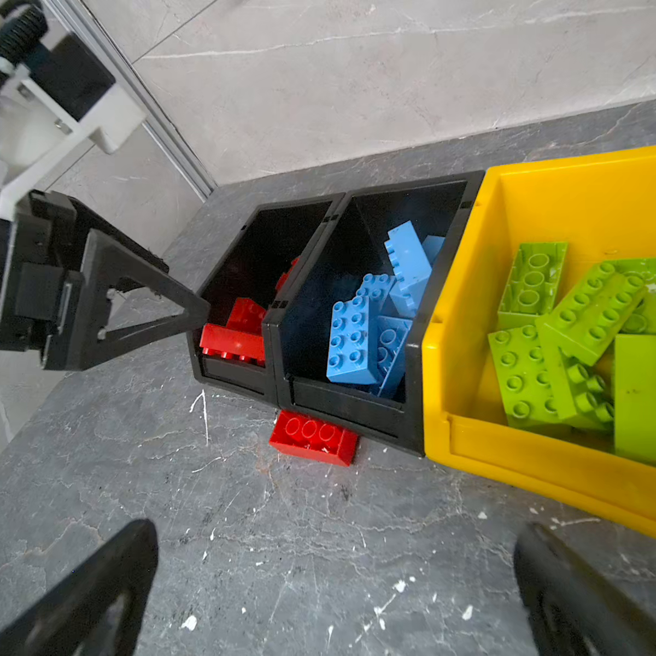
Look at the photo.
<question>how wide the stud-up blue brick at (354, 349) is?
Options: 35mm | 57mm | 156mm | 95mm</question>
<answer>35mm</answer>
<question>The length of the stud-up blue brick at (354, 349) is what?
Options: 109mm | 65mm | 39mm</question>
<answer>65mm</answer>
<question>From the camera's point of view, which is nearer: the yellow bin at (652, 201) or the black bin at (434, 203)?
Options: the yellow bin | the black bin</question>
<answer>the yellow bin</answer>
